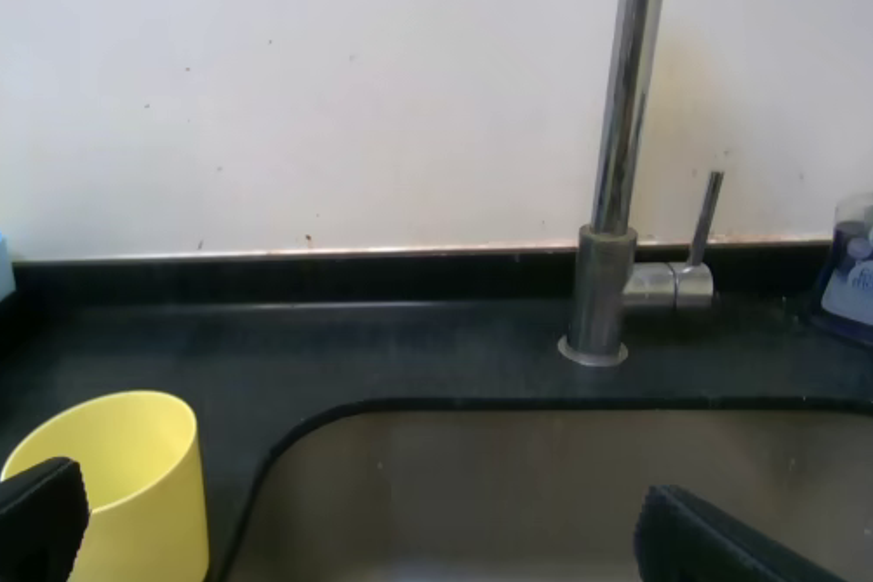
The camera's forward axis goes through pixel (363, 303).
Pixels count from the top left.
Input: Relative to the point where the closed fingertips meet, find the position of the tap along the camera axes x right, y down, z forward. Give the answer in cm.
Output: (16.6, -4.4, 27.5)
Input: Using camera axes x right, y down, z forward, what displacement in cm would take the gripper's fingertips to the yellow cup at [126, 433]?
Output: (-11.0, 3.1, 16.4)
